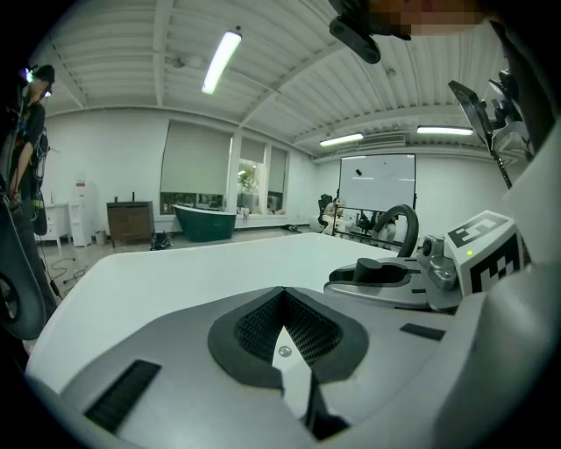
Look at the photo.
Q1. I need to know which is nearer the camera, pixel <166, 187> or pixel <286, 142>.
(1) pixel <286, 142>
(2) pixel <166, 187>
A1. 2

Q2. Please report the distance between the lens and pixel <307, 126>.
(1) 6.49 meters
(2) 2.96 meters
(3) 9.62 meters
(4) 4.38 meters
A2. 2

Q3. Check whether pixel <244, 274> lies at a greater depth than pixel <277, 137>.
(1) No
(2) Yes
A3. 1

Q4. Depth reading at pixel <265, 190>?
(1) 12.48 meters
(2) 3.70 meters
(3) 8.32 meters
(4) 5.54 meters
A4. 2

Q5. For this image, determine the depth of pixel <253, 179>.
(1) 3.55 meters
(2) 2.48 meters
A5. 1

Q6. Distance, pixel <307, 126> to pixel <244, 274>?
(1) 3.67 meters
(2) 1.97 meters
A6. 1

